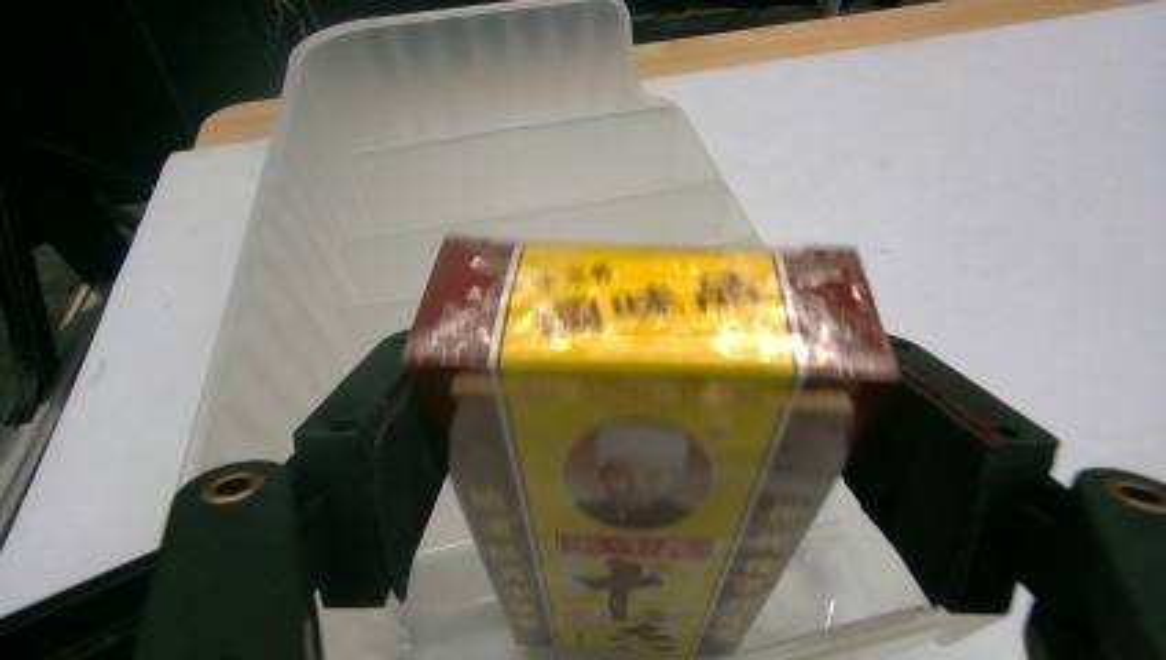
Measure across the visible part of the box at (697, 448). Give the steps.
True size ≈ 5.5 cm
Opposite edges: (449, 441), (845, 453)
Size in the image = √((845 − 449)² + (453 − 441)²) = 396 px
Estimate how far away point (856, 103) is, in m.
0.342
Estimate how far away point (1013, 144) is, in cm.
31.0
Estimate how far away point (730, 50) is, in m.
0.424
